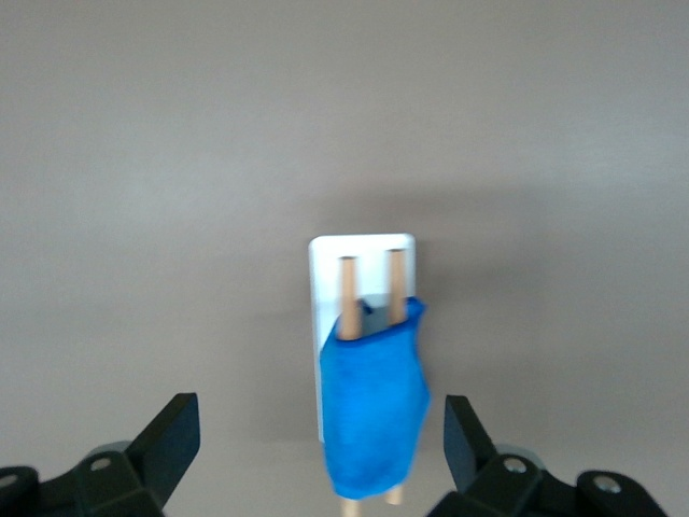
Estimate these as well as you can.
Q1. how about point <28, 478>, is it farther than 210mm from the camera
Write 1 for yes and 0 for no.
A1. 0

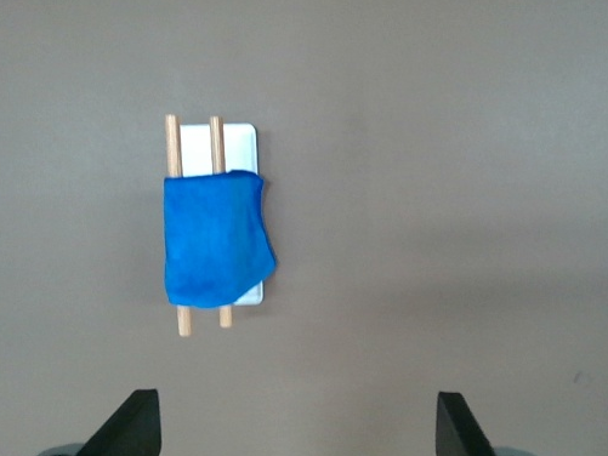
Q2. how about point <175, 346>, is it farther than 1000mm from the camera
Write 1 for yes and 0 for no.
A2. 0

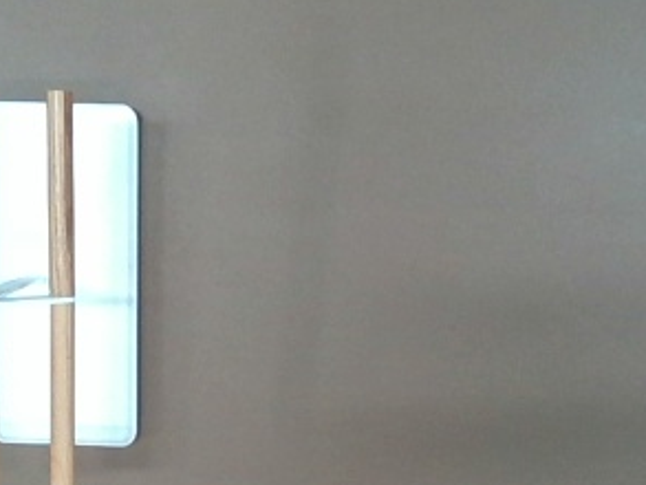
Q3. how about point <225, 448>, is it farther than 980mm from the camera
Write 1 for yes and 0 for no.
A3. 0

